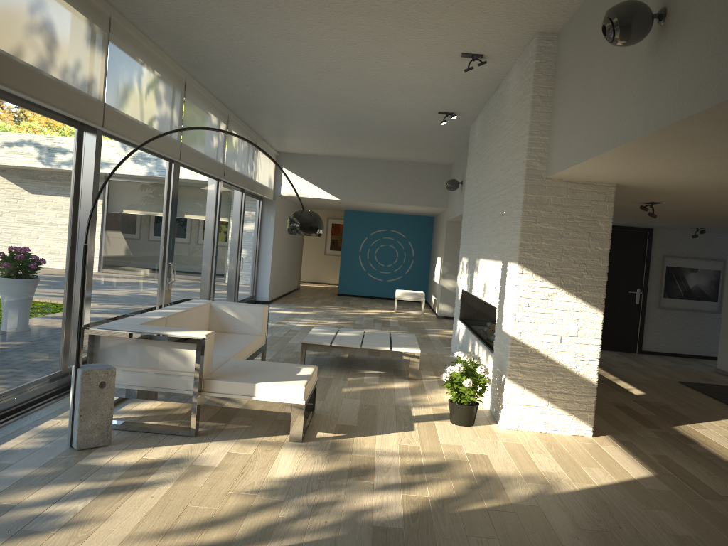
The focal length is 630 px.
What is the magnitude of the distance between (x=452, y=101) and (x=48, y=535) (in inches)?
233

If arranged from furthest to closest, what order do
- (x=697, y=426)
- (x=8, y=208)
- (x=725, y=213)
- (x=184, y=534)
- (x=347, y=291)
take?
1. (x=347, y=291)
2. (x=725, y=213)
3. (x=697, y=426)
4. (x=8, y=208)
5. (x=184, y=534)

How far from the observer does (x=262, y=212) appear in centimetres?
1263

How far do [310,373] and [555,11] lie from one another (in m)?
3.08

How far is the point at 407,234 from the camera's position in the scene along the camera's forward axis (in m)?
16.0

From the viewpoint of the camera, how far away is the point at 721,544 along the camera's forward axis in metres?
3.11

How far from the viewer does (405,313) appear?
516 inches

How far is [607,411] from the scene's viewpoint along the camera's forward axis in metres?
5.73

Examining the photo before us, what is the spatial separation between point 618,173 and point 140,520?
354cm

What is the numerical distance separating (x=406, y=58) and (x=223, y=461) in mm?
3835

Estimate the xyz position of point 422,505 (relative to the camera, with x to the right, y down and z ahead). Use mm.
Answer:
(307, 1258, 3300)

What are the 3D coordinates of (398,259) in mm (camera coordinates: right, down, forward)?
(875, -146, 16006)

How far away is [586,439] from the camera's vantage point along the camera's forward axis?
188 inches

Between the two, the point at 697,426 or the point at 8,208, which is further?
the point at 697,426

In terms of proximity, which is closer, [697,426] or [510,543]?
[510,543]

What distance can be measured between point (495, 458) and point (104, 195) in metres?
3.74

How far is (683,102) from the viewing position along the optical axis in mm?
2595

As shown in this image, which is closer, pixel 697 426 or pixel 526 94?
pixel 526 94

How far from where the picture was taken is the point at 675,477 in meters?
4.07

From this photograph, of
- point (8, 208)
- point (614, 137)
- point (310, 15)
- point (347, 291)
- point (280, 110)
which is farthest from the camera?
point (347, 291)

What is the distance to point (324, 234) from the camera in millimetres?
19892

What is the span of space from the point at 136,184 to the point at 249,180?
175 inches

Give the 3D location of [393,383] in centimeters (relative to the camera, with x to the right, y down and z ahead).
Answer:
(29, 117, 620)
